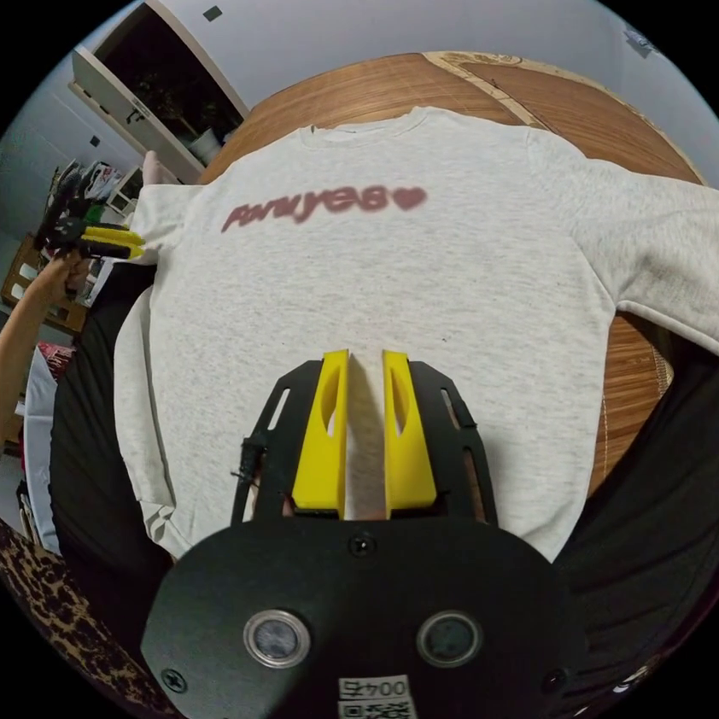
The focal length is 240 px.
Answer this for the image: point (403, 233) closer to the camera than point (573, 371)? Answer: no
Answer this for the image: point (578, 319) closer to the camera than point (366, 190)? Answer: yes
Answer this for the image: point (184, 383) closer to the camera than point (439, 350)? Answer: no
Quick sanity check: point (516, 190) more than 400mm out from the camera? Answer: no
